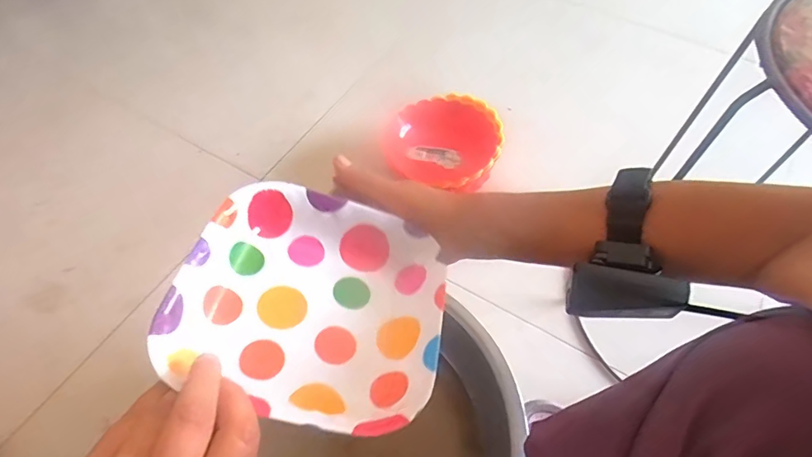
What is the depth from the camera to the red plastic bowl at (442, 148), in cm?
79.8
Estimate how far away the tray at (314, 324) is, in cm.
32.7
